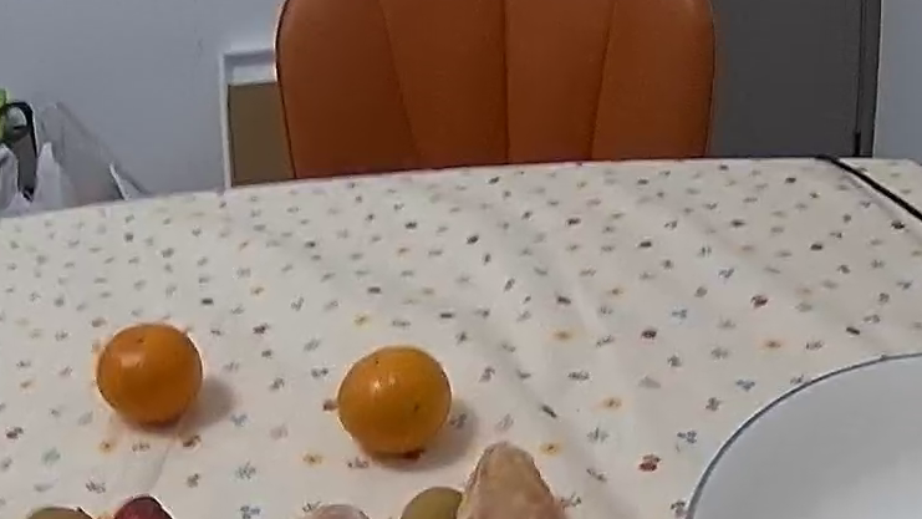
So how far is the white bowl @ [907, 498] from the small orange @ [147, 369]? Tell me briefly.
Close to 28.0 cm.
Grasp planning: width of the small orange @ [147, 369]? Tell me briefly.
About 4.1 cm, judging by the image.
